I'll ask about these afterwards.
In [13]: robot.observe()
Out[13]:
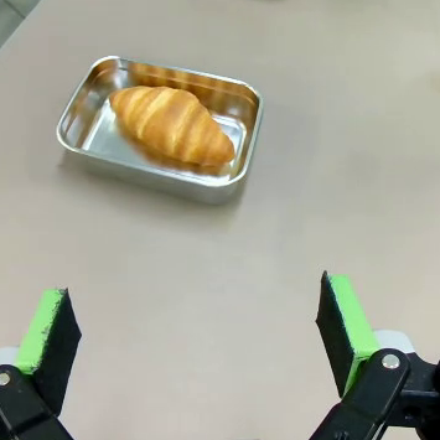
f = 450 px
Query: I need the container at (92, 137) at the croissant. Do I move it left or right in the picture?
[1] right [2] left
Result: [1] right
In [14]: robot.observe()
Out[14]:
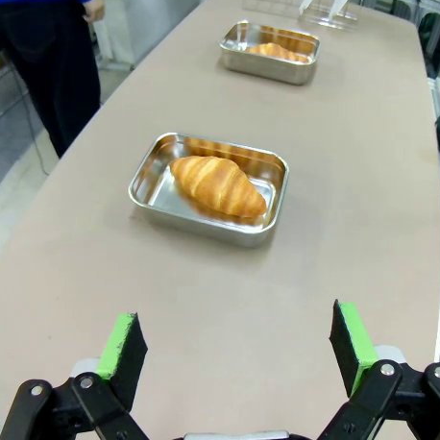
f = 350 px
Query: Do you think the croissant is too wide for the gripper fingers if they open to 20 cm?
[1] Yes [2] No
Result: [2] No
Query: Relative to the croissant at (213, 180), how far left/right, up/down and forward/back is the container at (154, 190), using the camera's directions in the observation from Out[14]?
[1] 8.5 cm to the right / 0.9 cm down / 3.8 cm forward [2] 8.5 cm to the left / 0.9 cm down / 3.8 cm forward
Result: [2] 8.5 cm to the left / 0.9 cm down / 3.8 cm forward
